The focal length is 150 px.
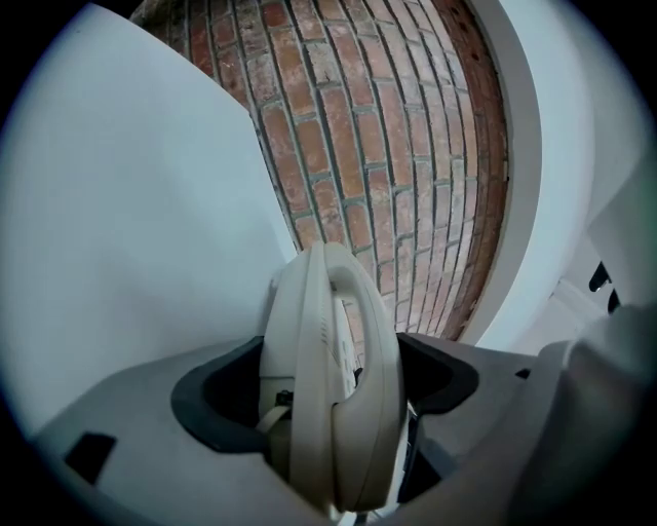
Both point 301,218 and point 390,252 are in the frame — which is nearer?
point 301,218

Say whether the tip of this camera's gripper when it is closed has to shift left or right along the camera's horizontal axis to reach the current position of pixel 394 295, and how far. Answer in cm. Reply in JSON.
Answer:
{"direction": "right", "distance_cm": 20.7}

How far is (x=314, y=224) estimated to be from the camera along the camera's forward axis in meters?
0.34

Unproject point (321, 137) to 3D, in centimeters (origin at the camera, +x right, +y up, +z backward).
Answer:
(-1.6, 24.5, -25.8)

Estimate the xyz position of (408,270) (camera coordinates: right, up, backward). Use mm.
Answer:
(237, -28, -442)

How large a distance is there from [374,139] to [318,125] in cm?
11.6

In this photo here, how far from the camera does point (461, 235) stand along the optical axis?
403 mm

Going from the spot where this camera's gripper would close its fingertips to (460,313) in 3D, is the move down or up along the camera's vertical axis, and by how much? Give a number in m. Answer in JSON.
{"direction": "down", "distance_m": 0.209}

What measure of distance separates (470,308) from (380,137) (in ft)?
2.85

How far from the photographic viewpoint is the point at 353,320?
1.717 feet

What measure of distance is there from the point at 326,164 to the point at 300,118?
10.8cm

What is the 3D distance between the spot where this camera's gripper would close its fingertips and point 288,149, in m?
0.33

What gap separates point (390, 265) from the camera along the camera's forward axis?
1.395 feet

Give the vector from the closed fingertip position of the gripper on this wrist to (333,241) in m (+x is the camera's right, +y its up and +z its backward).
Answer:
(0.000, 0.101, -0.261)

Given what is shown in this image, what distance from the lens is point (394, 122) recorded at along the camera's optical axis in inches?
9.81

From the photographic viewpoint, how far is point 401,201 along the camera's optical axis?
0.34 m

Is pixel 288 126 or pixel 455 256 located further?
pixel 455 256

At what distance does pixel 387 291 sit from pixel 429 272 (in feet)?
0.51

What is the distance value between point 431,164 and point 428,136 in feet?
0.23

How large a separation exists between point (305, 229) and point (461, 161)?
0.45 meters

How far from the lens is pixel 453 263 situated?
45.3 cm

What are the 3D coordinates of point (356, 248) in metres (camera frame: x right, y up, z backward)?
(0.068, 0.034, -0.387)

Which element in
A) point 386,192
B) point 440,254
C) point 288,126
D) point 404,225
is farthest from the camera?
point 440,254

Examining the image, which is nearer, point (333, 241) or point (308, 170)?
point (308, 170)

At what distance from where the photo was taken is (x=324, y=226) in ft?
1.15

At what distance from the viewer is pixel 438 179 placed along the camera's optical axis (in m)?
0.32

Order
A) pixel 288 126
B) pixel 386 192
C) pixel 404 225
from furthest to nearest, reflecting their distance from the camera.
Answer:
pixel 404 225 > pixel 386 192 > pixel 288 126
